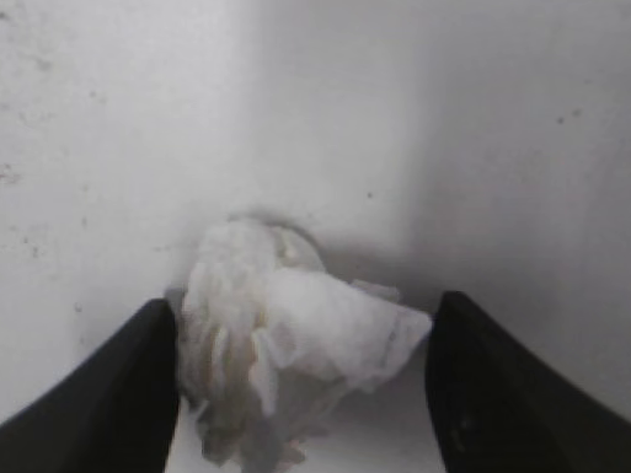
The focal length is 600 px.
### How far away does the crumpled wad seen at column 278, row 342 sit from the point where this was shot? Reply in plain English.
107 mm from the camera.

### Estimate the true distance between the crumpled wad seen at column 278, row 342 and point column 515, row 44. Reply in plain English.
They're about 68 mm apart.

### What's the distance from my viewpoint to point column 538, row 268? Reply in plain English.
125 mm or so.

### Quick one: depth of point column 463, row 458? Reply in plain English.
It's 103 mm away.

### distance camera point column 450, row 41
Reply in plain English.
Maybe 110 mm.

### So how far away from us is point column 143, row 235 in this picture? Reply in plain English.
It's 125 mm away.

